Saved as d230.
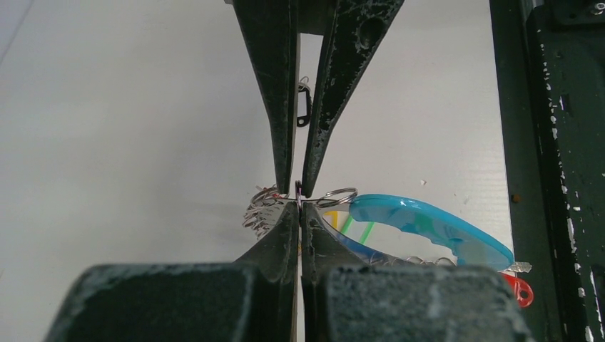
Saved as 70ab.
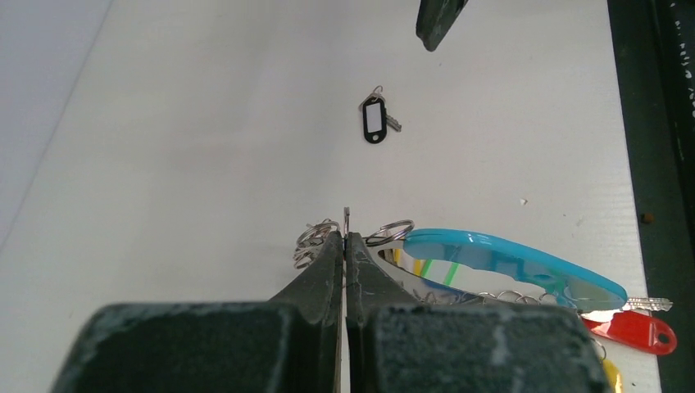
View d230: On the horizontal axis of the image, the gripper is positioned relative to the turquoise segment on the left.
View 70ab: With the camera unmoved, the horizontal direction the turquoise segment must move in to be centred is left.
